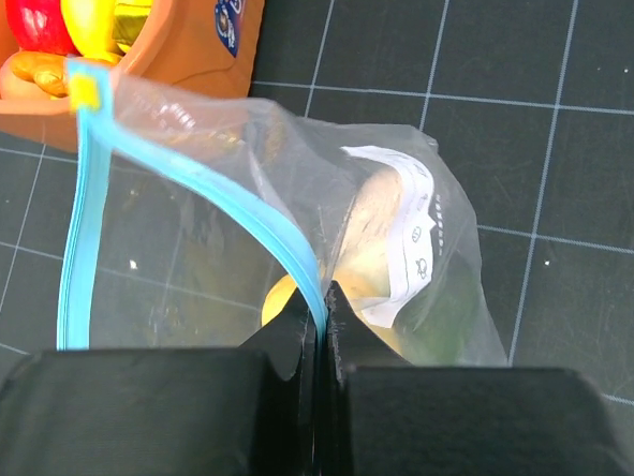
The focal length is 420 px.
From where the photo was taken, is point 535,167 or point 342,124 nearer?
point 535,167

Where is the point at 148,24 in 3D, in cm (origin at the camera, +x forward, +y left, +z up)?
(25.0, 10.0, 12.7)

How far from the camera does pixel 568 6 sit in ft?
1.124

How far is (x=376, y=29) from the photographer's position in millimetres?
390

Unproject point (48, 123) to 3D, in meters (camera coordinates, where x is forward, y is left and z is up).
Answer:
(0.302, 0.191, 0.082)

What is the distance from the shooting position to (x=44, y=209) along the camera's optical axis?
0.477m

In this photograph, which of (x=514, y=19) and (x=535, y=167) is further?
(x=514, y=19)

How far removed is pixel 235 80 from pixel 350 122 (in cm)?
10.7

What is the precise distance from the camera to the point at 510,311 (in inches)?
12.74

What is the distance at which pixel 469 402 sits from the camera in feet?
0.104

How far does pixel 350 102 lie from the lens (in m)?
0.387

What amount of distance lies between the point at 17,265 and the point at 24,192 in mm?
84

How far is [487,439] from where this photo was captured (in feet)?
0.098

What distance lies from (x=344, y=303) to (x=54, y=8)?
1.415 ft

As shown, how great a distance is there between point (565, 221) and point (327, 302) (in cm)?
28.0

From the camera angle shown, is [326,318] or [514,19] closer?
[326,318]

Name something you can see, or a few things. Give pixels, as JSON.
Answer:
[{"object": "zipper", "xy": [71, 242]}]

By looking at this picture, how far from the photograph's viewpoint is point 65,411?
3.2 cm
